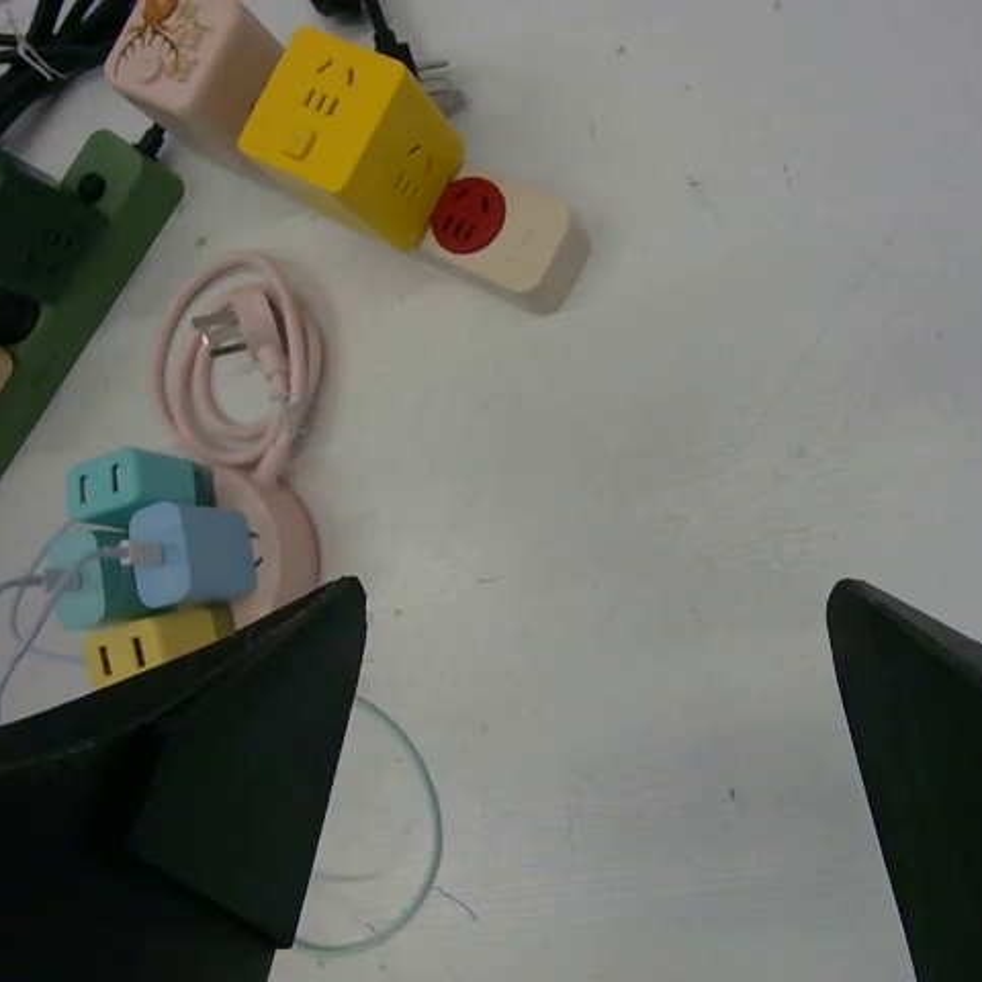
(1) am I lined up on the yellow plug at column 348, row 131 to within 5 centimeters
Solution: no
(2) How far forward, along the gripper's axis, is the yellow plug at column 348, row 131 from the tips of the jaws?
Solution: 23.1 centimeters along the approach axis.
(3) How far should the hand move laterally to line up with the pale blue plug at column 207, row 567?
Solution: From here, 16.6 centimeters to the left.
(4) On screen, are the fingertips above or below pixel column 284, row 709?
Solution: The fingertips appear above pixel column 284, row 709 in the image.
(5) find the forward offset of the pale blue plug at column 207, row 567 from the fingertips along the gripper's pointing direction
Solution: Still 11.4 centimeters.
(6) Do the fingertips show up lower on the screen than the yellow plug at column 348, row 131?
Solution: Yes.
